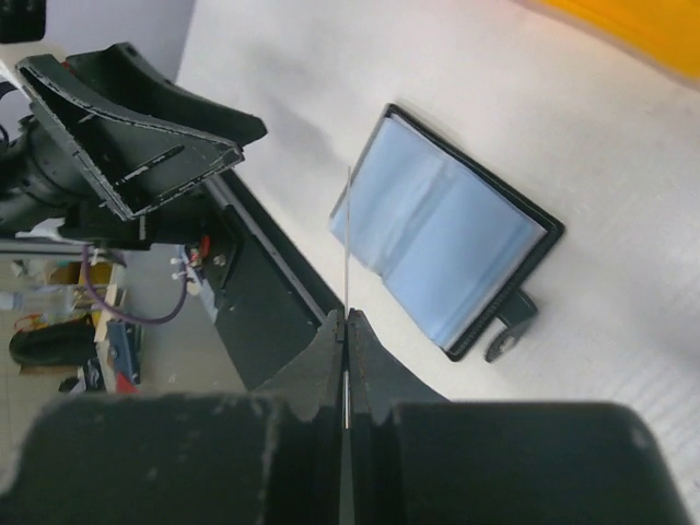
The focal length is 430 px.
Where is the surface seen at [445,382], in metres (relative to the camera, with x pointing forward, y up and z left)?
(0.275, -0.074, -0.061)

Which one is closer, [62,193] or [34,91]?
[34,91]

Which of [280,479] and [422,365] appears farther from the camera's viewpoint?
[422,365]

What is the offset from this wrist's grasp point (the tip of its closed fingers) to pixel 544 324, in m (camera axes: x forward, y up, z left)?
(0.079, -0.013, -0.105)

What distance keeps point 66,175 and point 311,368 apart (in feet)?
0.918

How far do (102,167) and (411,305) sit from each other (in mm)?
211

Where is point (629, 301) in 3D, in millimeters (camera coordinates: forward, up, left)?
(200, -16, -132)

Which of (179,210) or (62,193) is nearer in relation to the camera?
(62,193)

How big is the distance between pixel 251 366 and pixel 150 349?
327 mm

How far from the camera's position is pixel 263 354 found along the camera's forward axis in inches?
16.77

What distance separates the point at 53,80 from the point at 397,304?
24.7 centimetres

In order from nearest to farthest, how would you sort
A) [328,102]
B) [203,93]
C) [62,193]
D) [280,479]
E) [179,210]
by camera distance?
[280,479]
[62,193]
[328,102]
[179,210]
[203,93]

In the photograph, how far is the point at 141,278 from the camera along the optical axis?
73.2 centimetres

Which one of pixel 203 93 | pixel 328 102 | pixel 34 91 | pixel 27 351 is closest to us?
pixel 34 91

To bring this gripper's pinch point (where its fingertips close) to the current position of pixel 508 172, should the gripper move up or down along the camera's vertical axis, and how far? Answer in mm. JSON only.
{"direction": "up", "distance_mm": 73}

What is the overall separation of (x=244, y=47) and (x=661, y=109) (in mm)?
428

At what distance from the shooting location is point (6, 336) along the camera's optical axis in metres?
2.557

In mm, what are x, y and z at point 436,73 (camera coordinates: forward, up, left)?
(284, 130, -57)

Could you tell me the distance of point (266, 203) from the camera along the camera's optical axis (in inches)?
17.33

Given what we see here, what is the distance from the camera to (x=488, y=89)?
0.839 feet

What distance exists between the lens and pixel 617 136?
0.673 feet

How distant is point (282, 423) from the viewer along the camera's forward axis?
3.5 cm

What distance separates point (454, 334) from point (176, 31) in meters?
0.665

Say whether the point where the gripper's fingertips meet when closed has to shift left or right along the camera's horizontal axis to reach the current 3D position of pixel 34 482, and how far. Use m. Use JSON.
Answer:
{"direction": "left", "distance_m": 0.021}

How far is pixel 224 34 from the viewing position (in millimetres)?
520

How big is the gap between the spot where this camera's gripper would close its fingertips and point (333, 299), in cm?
21.0

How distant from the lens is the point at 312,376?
87mm
